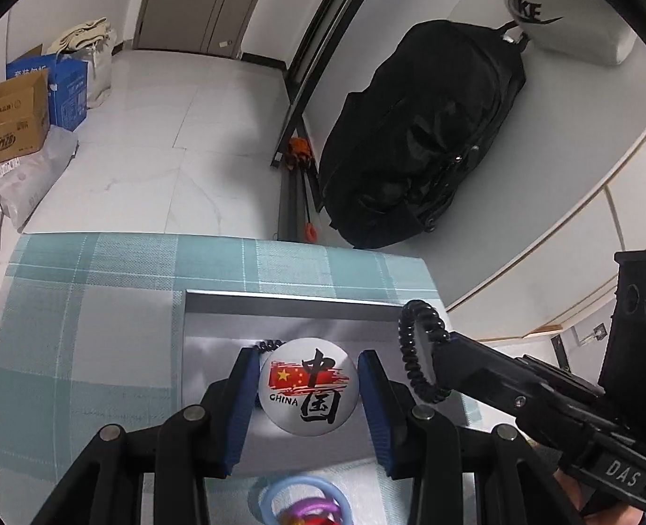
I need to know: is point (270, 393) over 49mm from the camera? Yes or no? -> yes
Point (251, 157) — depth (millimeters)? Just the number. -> 1057
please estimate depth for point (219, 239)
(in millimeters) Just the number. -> 248
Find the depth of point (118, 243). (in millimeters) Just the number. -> 199
